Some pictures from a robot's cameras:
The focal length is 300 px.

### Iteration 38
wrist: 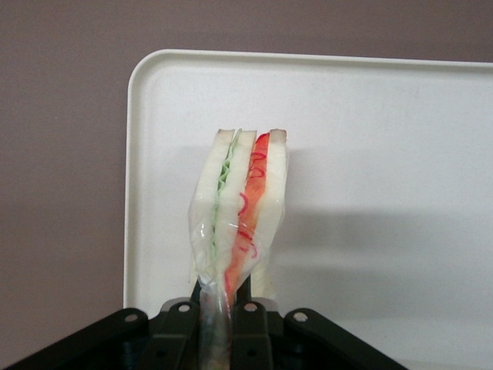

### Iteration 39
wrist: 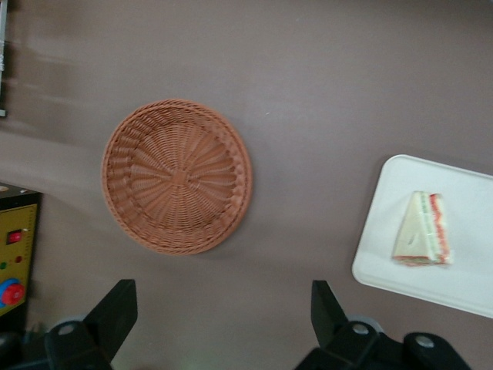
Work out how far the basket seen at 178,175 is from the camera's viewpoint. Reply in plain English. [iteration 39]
The image puts the basket seen at 178,175 at a depth of 604 mm.
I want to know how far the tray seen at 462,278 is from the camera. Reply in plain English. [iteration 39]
Seen from the camera, the tray seen at 462,278 lies at a depth of 583 mm.
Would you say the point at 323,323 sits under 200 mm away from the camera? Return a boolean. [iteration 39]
true
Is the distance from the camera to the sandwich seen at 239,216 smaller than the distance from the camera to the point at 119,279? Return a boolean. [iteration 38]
true
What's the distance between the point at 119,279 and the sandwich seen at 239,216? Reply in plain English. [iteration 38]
Between the point at 119,279 and the sandwich seen at 239,216, the distance is 187 mm.
